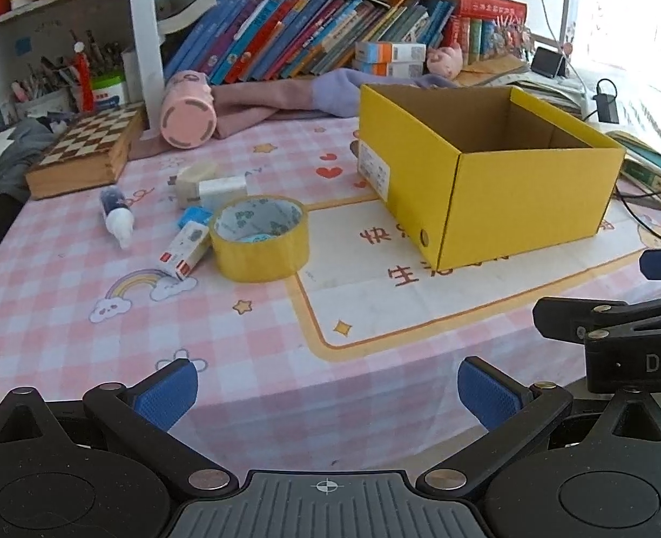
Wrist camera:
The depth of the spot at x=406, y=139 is 36.1 cm.
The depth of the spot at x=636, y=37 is 107.8 cm.
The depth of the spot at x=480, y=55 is 79.3 cm.
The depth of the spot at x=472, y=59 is 79.8 cm.
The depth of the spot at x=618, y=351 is 9.7 cm.
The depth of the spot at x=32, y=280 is 34.4 cm.
